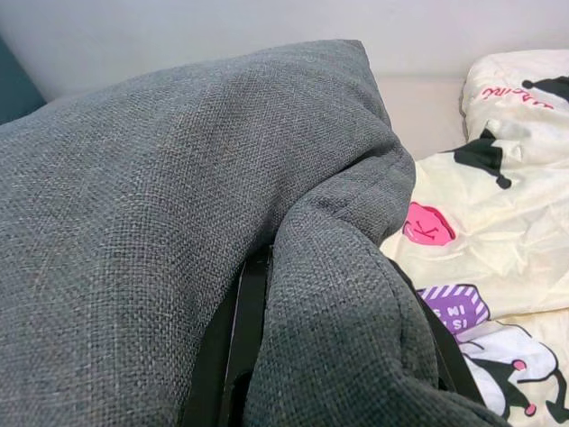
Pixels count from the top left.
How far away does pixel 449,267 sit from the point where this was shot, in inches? About 16.1 inches.
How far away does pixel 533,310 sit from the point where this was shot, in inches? About 14.4 inches.
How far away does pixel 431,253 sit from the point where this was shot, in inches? About 16.8 inches.
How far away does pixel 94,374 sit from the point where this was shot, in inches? About 2.5 inches.
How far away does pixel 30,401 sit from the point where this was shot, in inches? About 2.5 inches.
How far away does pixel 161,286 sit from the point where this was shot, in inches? About 2.8 inches.
